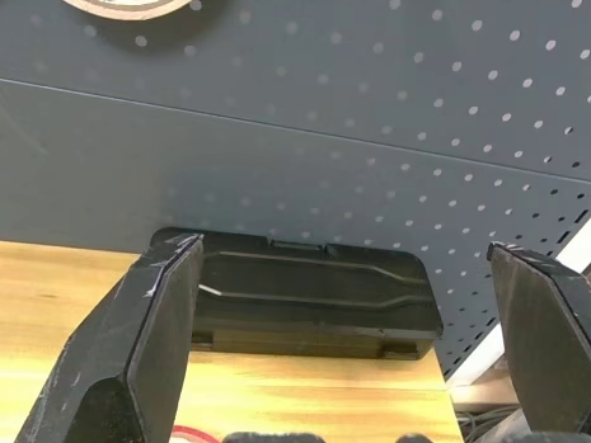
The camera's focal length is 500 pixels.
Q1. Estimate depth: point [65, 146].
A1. 301 mm

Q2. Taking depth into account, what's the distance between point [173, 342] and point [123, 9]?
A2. 187 mm

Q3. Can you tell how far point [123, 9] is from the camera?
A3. 230 mm

